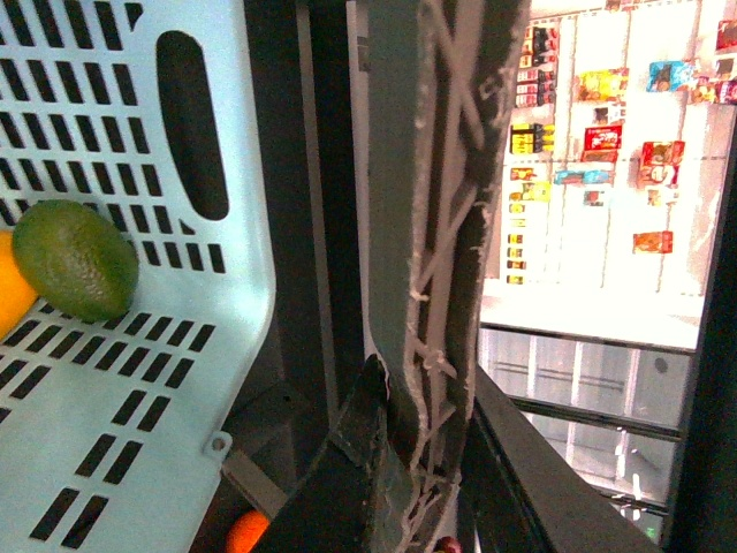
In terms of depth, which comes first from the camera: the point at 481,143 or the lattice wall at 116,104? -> point at 481,143
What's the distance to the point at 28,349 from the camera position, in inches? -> 11.5
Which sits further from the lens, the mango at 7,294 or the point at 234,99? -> mango at 7,294
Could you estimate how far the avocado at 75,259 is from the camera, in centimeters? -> 28.7
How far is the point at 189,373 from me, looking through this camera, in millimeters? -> 278
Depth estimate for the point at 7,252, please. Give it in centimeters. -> 28.2
